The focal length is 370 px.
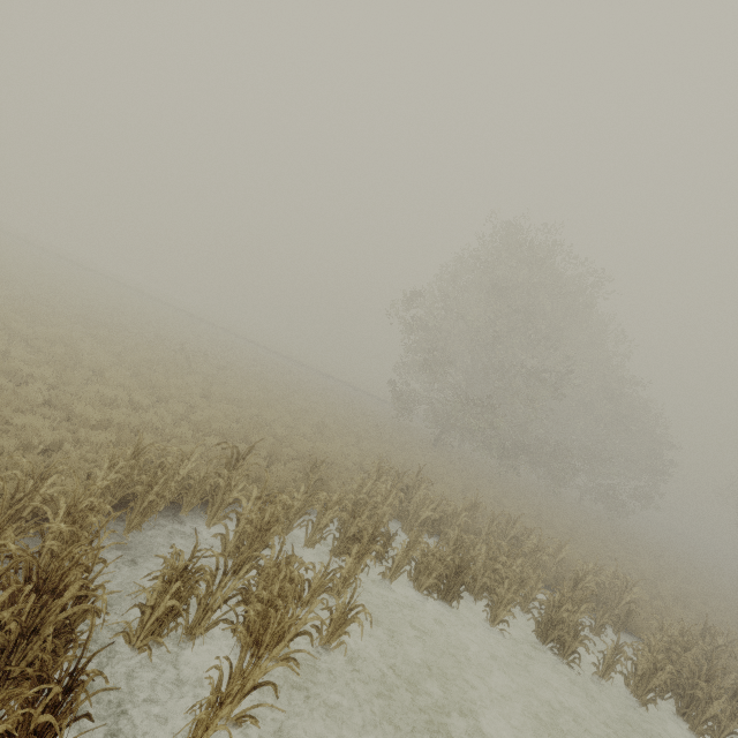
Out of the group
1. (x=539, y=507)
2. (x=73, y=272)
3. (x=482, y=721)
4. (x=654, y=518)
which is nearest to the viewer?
(x=482, y=721)

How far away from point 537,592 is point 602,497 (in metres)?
26.3

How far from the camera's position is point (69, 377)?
10.5m

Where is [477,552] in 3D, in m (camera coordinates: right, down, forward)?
(3.08, 5.19, 10.42)

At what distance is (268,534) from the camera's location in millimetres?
6836

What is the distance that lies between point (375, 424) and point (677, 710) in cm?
1840

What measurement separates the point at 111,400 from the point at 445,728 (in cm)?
1128

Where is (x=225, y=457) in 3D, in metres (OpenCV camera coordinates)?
(-3.10, 1.91, 7.97)

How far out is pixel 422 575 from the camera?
30.2ft

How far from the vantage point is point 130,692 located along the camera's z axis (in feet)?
15.1

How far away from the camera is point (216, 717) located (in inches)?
159

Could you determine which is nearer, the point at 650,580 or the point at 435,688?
the point at 435,688

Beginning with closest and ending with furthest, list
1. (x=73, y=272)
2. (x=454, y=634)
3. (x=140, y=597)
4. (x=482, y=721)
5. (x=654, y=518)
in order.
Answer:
(x=140, y=597) → (x=482, y=721) → (x=454, y=634) → (x=73, y=272) → (x=654, y=518)

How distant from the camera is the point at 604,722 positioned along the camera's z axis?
27.5 ft

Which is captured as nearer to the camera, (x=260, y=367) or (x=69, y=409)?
(x=69, y=409)

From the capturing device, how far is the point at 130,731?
168 inches

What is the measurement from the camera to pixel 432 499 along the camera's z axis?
1180cm

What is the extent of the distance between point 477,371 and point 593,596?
16.5 metres

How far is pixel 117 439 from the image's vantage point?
888 cm

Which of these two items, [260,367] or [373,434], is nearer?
[373,434]

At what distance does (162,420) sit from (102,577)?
6.54 metres
